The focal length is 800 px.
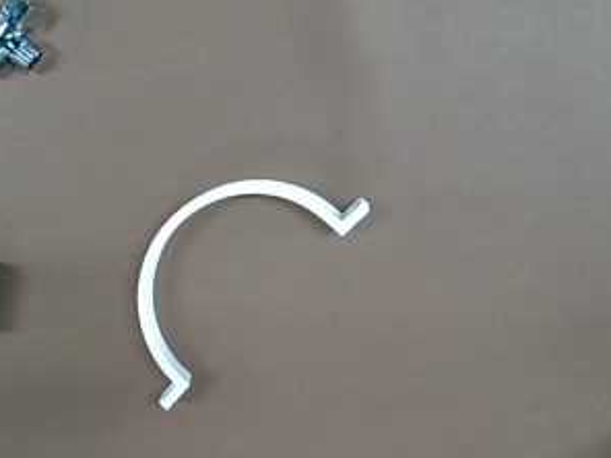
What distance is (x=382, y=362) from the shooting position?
0.569 metres

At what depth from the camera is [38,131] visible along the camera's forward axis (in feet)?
1.758

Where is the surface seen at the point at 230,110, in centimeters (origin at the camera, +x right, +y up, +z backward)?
(-5.1, 8.0, -54.0)

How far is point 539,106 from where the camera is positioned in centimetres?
55.0

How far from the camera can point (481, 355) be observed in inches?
22.51

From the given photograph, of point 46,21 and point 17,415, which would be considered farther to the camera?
point 17,415

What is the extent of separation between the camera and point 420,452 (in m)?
0.579

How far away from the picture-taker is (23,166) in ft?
1.767

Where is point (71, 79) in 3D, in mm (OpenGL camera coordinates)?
(-158, 101, -532)

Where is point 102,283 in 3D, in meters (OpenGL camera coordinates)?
(-0.142, -0.038, -0.552)

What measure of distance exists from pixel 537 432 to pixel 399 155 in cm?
22.4

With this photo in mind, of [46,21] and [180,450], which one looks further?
[180,450]

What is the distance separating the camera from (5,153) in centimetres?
53.7

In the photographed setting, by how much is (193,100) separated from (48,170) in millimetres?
110

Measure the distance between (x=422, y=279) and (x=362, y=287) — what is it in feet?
0.138

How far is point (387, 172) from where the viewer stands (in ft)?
1.808

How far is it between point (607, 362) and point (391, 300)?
16.2 cm

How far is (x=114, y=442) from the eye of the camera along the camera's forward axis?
568mm

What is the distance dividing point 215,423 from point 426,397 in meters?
0.152

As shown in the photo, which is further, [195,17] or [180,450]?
[180,450]
